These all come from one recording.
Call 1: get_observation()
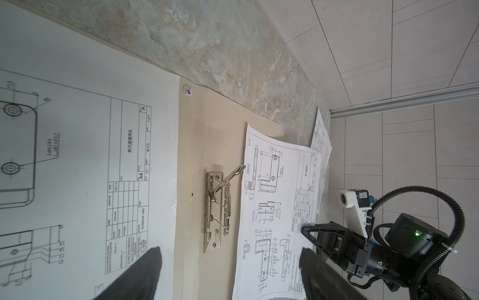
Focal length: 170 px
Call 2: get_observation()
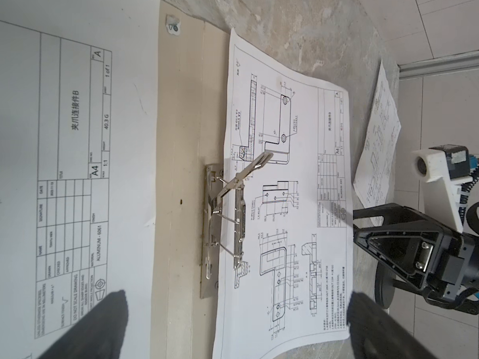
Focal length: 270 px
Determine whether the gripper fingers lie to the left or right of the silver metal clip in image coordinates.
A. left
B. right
B.
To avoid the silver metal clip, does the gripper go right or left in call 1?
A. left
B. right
B.
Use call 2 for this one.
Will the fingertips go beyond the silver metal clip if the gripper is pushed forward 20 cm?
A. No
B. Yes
B.
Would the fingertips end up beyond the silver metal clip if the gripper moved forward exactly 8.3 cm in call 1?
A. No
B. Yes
A.
